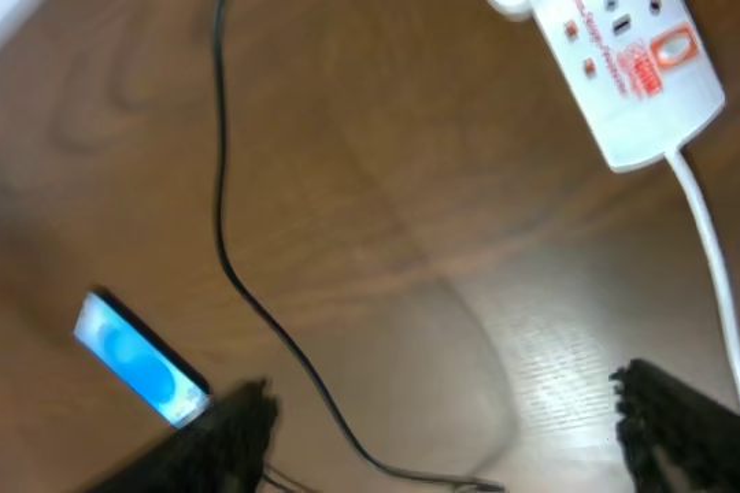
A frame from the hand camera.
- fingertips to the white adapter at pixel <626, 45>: Right: 102 mm, then up: 70 mm, then forward: 181 mm.
